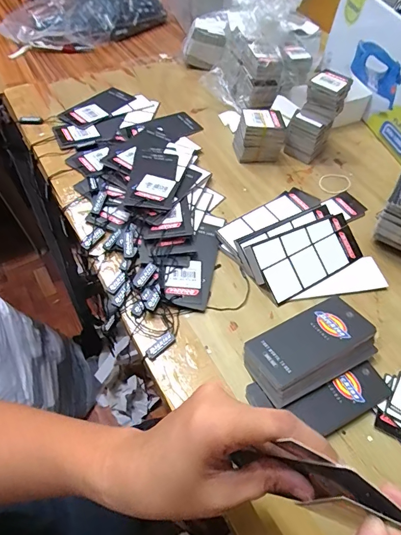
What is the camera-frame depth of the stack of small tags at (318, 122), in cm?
47.7
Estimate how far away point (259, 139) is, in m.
0.461
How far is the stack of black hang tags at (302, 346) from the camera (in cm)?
32.7
